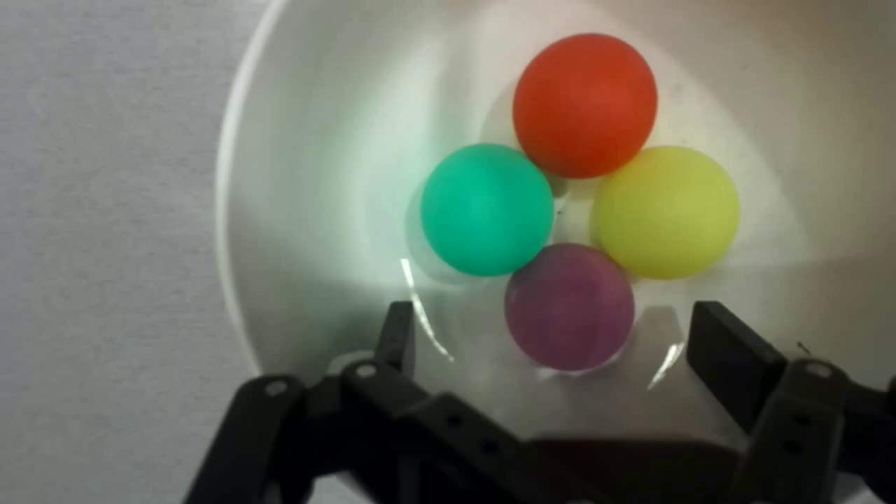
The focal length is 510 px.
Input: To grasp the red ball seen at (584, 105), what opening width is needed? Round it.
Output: The width of the red ball seen at (584, 105) is 4 cm.
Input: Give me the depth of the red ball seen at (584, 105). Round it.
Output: Relative to the camera, the red ball seen at (584, 105) sits at a depth of 13 cm.
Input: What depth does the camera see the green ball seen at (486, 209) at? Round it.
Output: The distance from the camera to the green ball seen at (486, 209) is 14 cm.
